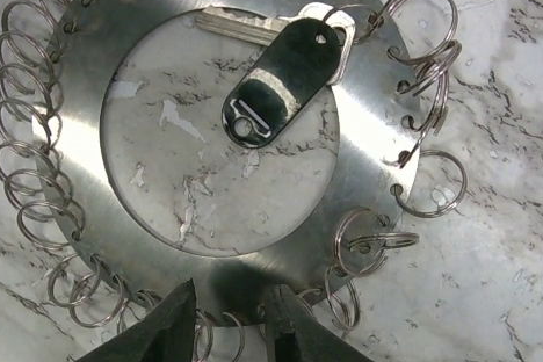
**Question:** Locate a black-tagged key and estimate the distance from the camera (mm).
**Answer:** column 281, row 77, 153mm

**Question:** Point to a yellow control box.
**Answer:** not in frame

